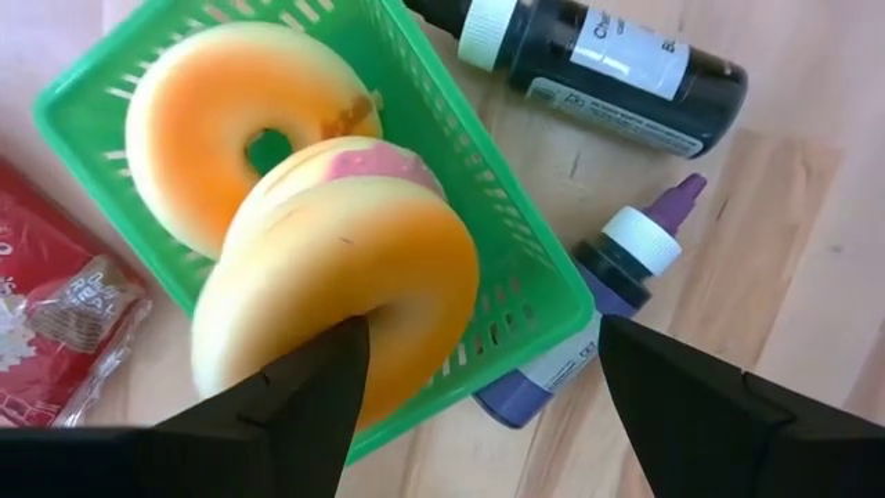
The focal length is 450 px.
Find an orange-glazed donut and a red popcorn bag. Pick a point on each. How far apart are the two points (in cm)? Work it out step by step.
Orange-glazed donut: pixel (250, 78), depth ≈ 12.5 cm
Red popcorn bag: pixel (75, 303), depth ≈ 18.6 cm
Offset in the image plane ≈ 12.3 cm
Depth offset = 18.6 - 12.5 = 6.1 cm
Straight-line distance = √(offset in the image plane² + depth offset²) = √(12.3² + 6.1²) = 13.7 cm
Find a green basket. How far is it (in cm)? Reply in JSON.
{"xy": [535, 302], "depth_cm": 14.5}
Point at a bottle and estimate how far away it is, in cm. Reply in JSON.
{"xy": [638, 83], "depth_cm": 14.3}
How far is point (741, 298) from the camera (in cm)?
18.9
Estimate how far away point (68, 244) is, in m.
0.187
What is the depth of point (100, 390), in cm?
21.3
